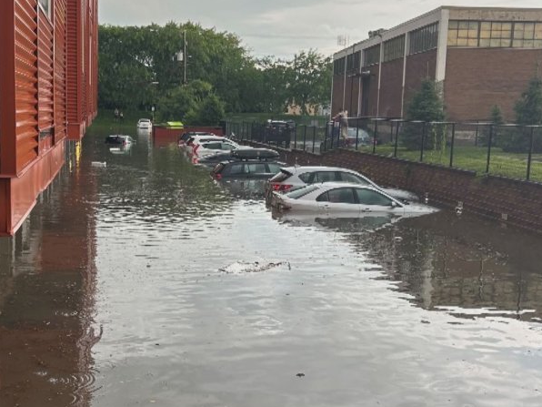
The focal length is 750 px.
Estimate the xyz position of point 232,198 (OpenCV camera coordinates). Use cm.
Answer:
(-132, -18, 2535)

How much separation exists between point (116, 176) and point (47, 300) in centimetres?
2146

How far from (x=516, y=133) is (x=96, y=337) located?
71.7ft

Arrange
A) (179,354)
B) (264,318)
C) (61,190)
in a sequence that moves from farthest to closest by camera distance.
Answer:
1. (61,190)
2. (264,318)
3. (179,354)

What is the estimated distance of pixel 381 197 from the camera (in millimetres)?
22357

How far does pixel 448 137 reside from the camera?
37.7 meters

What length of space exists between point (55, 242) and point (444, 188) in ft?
45.9

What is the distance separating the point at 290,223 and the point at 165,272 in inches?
264

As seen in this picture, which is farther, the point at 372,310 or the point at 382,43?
the point at 382,43

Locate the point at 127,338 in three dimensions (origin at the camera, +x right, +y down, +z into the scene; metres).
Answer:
(-1.93, 1.82, 10.01)

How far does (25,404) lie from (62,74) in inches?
184

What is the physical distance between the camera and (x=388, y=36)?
64645 millimetres

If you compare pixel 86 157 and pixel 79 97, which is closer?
pixel 79 97

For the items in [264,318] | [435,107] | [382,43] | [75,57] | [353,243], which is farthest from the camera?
[382,43]

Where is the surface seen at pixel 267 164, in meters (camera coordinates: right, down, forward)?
(-0.16, -1.64, 31.62)

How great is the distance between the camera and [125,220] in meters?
20.2

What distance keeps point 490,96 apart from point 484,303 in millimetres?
42392

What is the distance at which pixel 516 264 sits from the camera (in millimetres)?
16214

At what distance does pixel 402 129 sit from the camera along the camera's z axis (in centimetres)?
3754

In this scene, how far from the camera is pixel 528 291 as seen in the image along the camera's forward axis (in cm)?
1381

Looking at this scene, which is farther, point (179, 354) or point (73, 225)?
point (73, 225)

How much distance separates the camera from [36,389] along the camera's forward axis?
810cm

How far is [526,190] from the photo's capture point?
2145 cm
